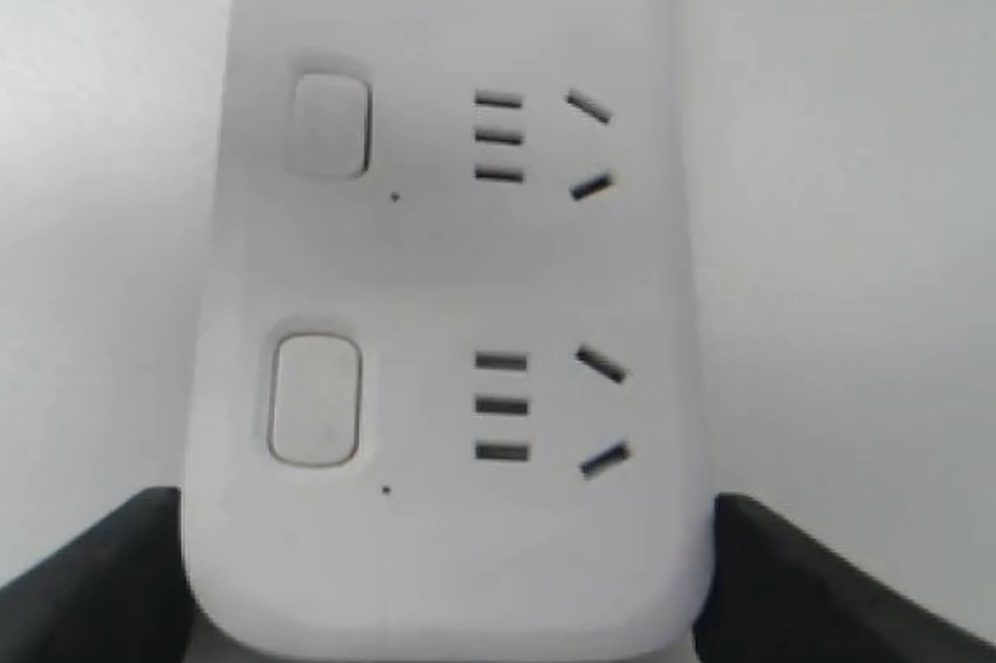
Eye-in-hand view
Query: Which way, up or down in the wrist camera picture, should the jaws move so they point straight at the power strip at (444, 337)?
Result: up
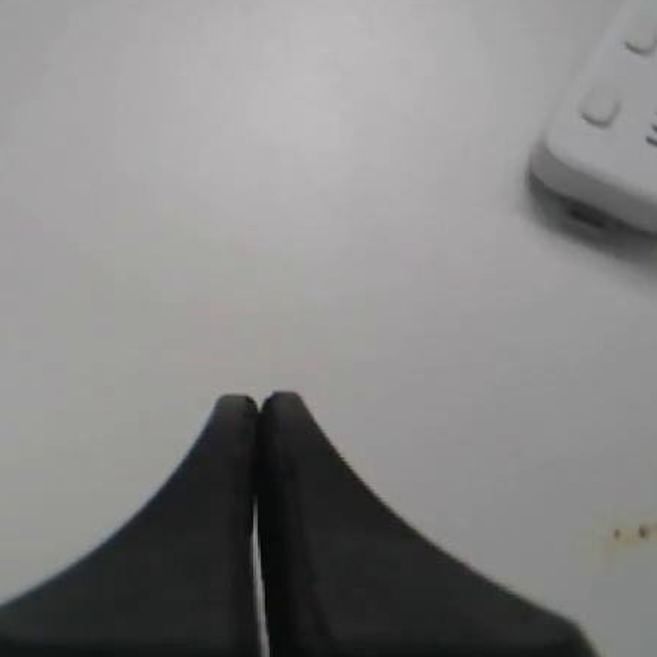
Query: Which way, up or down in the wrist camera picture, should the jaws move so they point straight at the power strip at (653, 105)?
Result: up
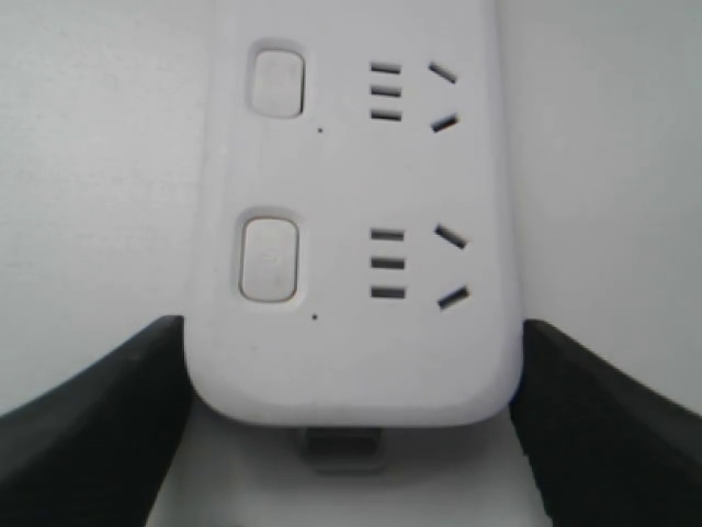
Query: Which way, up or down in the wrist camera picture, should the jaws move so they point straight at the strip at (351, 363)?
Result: up
